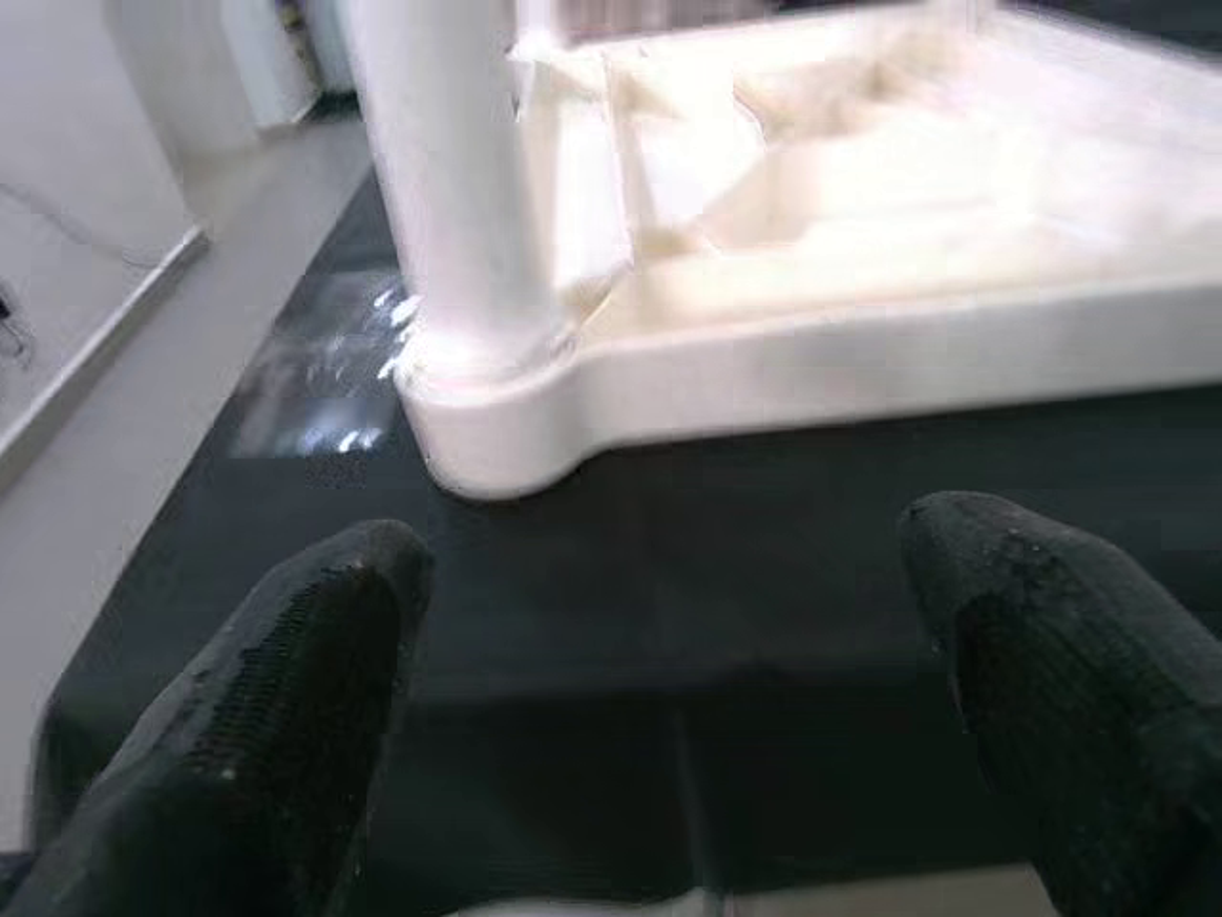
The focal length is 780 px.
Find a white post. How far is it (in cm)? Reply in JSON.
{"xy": [430, 65], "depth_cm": 16.8}
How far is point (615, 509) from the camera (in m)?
0.213
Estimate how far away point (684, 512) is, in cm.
20.9
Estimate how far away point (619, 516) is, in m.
0.210
